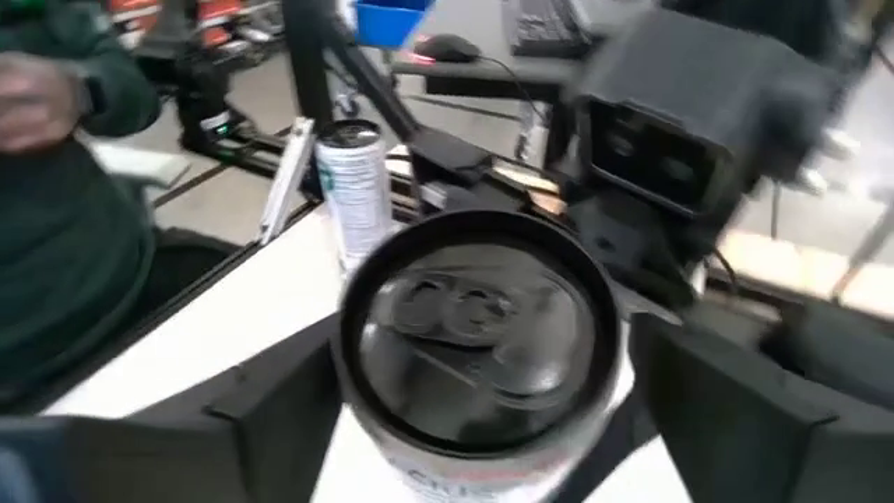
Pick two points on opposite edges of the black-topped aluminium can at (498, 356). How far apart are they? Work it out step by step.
True size ~ 5.8 cm
Edge pixels: (335, 356), (619, 356)
Size in pixels = 619 - 335 = 284 px
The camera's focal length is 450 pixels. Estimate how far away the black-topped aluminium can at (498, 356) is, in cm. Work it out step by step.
Distance from the camera = focal length * true size / size in pixels = 450 * 5.8 / 284 = 9.2 cm
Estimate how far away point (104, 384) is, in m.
0.365
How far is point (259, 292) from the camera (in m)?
0.449
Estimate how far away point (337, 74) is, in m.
0.475
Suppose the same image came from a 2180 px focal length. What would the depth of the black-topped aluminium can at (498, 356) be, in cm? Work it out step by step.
Distance from the camera = focal length * true size / size in pixels = 2180 * 5.8 / 284 = 44.5 cm
